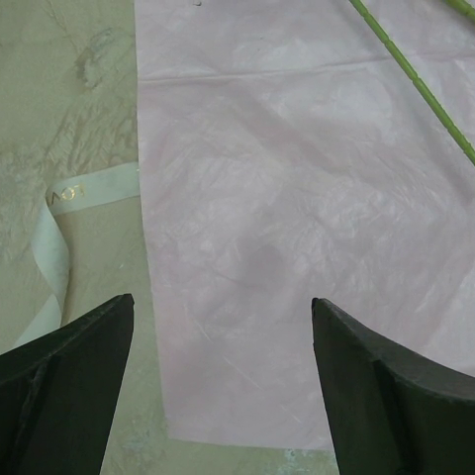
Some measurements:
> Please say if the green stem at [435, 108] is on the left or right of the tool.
Right.
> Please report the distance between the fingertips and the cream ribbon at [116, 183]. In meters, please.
Approximately 0.177 m.
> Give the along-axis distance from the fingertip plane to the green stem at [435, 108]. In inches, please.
Approximately 6.1 in.
